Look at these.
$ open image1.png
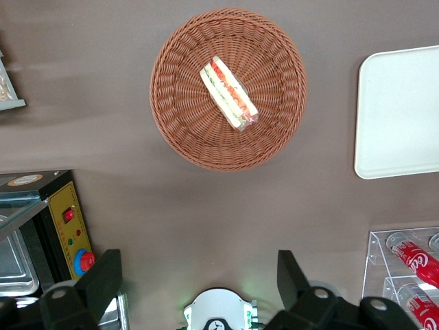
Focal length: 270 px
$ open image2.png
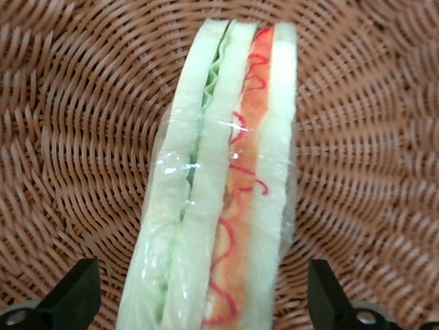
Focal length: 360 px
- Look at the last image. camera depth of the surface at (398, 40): 7 inches
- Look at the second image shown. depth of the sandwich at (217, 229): 5 inches
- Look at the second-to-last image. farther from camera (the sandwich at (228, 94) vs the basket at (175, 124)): the basket
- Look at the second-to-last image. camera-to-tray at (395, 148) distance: 23 inches
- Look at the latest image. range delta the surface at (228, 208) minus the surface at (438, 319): -2 inches
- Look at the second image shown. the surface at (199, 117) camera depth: 6 inches
